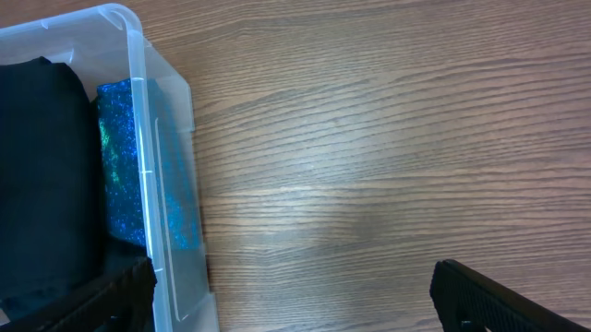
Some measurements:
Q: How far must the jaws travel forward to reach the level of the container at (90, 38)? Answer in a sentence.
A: Only counting the approach direction, the container is forward of the fingertip plane by 241 millimetres.
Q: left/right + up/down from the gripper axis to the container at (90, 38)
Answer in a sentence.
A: The sideways and vertical offset from the gripper's axis to the container at (90, 38) is 198 millimetres to the left and 64 millimetres up.
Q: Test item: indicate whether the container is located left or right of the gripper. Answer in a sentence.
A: The container is positioned to the gripper's left.
